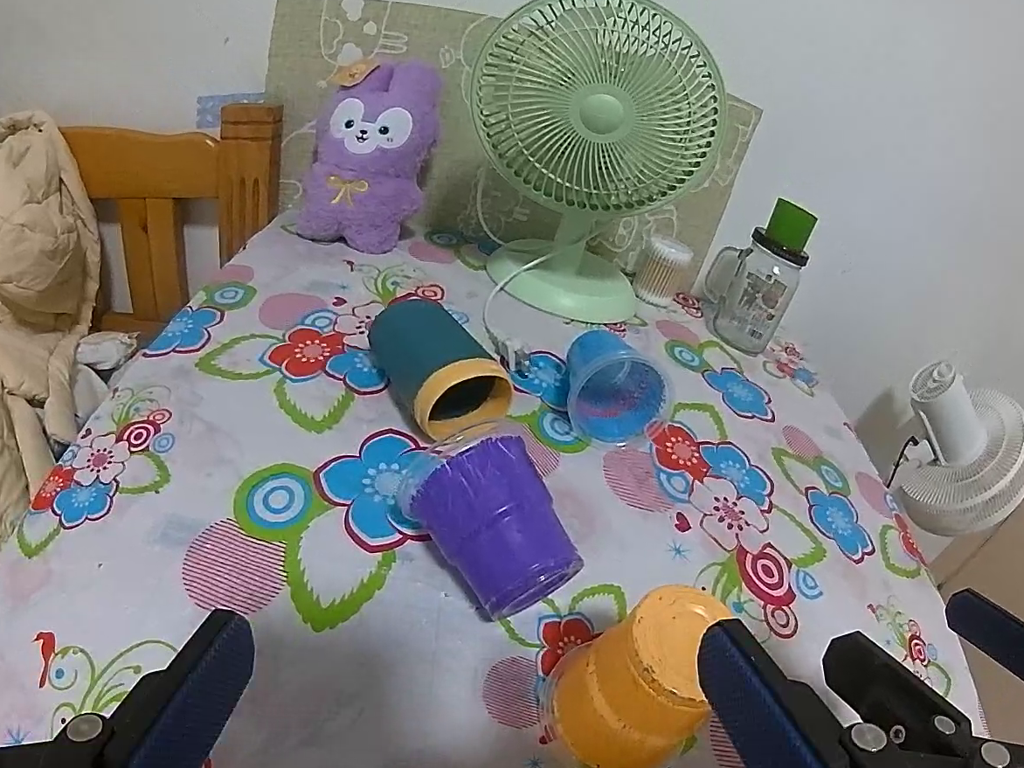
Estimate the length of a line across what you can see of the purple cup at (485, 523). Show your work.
Real span ≈ 5.9 cm
Opposite edges: (439, 547), (548, 493)
Span in the image = √((548 - 439)² + (547 - 493)²) = 122 px
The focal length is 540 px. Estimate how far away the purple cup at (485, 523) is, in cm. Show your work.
Distance from the camera = focal length · real span / span in the image = 540 · 5.9 / 122 = 26.1 cm
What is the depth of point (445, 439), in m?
0.358
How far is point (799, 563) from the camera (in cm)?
33.9
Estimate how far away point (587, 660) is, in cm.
21.3
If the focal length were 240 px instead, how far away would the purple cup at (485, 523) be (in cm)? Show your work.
Distance from the camera = focal length · real span / span in the image = 240 · 5.9 / 122 = 11.6 cm
